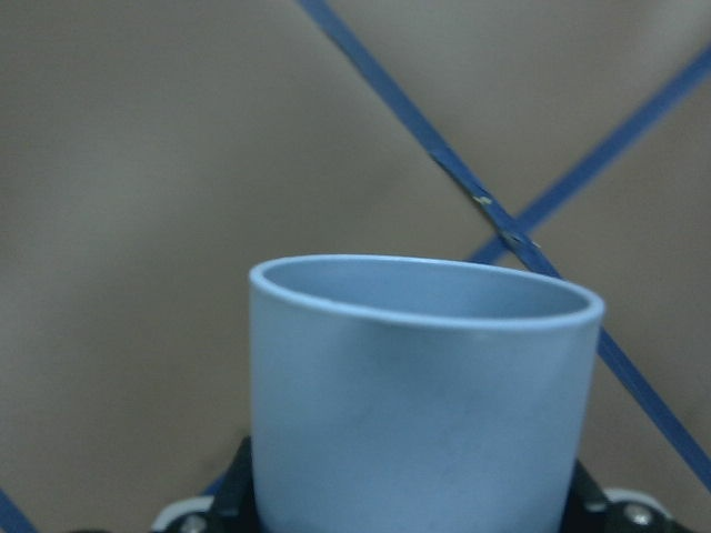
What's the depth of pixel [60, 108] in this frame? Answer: Around 8.5 inches.
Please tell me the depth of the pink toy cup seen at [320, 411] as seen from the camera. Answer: Pink toy cup not found.
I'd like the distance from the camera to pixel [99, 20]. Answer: Around 8.6 inches.
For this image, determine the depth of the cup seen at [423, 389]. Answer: Around 4.0 inches.
